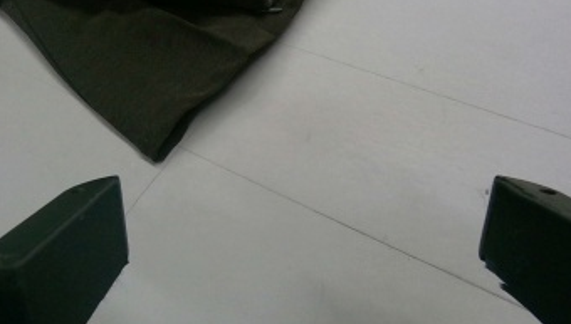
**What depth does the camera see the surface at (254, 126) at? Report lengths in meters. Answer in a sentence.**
Measured from the camera, the surface at (254, 126) is 0.194 m away.

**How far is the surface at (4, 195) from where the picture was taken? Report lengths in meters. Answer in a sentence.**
From where the picture was taken, the surface at (4, 195) is about 0.175 m away.

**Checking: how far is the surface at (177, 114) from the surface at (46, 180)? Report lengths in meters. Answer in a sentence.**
The direct distance between the surface at (177, 114) and the surface at (46, 180) works out to 0.075 m.

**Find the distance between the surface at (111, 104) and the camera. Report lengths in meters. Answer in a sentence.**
The surface at (111, 104) has a depth from the camera of 0.195 m.

